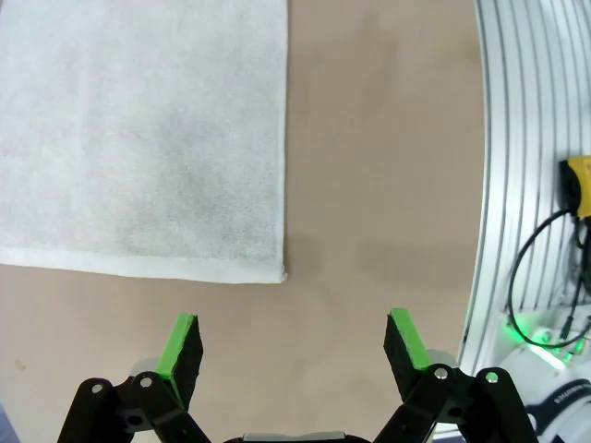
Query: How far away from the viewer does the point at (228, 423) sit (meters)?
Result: It's roughly 0.284 meters from the lens.
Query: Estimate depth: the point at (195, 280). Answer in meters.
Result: Close to 0.260 meters.
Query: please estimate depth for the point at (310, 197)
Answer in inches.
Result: Looks like 9.7 inches.
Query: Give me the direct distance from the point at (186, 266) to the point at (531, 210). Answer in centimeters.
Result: roughly 42.5 centimeters
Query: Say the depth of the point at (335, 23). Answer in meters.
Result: Looks like 0.223 meters.
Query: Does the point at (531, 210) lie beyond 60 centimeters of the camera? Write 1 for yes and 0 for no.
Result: 0
